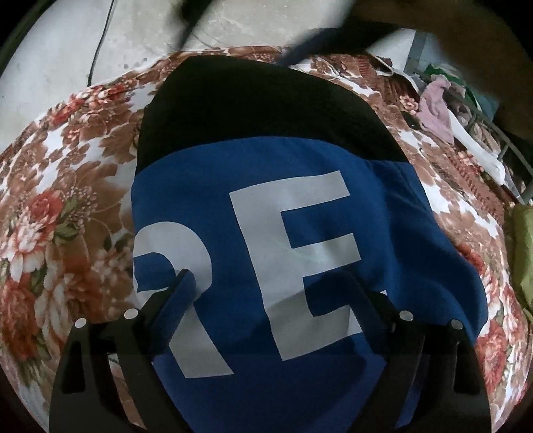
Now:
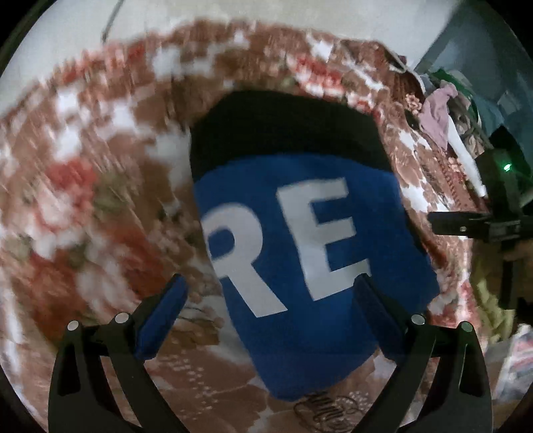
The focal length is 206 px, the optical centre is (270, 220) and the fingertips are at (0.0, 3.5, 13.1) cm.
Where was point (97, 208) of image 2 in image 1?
[56, 234]
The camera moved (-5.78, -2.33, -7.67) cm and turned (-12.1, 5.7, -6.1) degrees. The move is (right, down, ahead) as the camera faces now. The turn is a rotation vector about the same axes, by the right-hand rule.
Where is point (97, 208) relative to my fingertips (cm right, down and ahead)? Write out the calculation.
Same point in image 1: (56, 234)
Lens distortion: too large to triangulate
Depth by eye ≈ 19.9 cm
Right of the camera ≈ -22.8 cm
Down from the camera ≈ -1.7 cm
From the fingertips = (right, down, depth) - fingertips = (-22.8, -1.7, 19.9) - (0.0, 3.5, 13.1) = (-22.8, -5.2, 6.8) cm
Would the fingertips close on that exact spot? no
